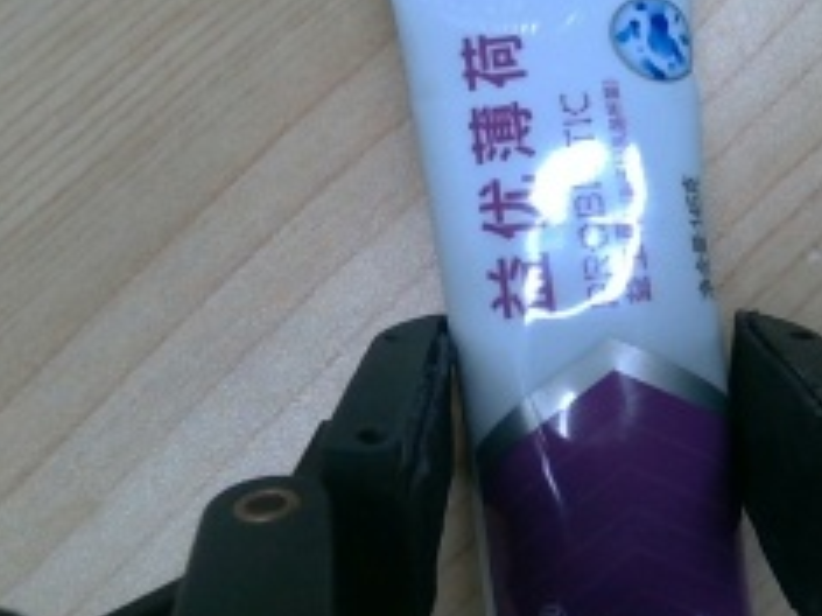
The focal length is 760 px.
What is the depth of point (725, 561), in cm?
8.1
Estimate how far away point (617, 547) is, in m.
0.09
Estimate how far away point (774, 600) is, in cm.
10.8
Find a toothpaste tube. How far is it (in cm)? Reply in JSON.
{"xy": [543, 12], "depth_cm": 10.1}
